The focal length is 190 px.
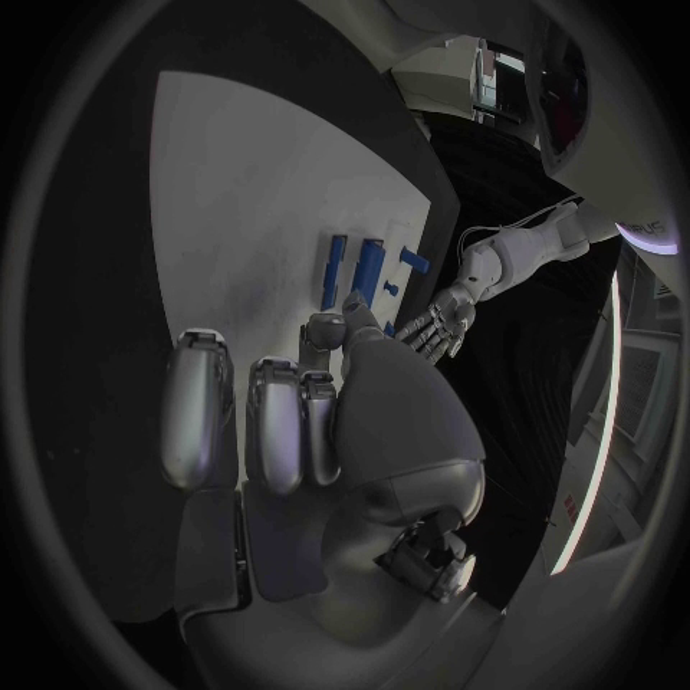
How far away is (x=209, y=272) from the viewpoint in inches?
3.49

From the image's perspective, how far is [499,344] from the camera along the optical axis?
0.75 m

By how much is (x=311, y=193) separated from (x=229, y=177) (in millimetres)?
60

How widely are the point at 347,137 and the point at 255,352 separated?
154 millimetres

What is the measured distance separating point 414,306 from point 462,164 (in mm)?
1208

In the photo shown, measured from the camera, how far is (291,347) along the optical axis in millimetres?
175

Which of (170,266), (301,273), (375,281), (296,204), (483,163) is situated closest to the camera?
(170,266)

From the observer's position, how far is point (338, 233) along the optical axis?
15.8 centimetres

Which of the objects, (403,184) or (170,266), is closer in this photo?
(170,266)

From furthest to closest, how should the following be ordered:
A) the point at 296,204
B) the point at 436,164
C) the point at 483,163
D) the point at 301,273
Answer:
the point at 483,163, the point at 436,164, the point at 301,273, the point at 296,204

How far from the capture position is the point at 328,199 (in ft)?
0.44

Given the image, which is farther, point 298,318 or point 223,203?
point 298,318

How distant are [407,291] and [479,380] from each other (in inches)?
28.72

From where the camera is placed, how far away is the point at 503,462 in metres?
0.72

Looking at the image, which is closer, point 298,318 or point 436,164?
point 298,318

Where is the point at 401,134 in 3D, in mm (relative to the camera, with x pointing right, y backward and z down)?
(70, -164, -192)

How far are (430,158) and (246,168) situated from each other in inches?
11.96

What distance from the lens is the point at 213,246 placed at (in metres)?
0.09

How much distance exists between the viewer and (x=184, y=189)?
0.06 metres

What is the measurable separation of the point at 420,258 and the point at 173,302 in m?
0.28

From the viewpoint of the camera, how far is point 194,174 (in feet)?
0.20

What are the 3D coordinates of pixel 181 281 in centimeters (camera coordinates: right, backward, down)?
(-8.1, -7.7, -2.6)

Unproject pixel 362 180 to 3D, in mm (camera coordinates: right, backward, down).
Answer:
(21, -153, -120)
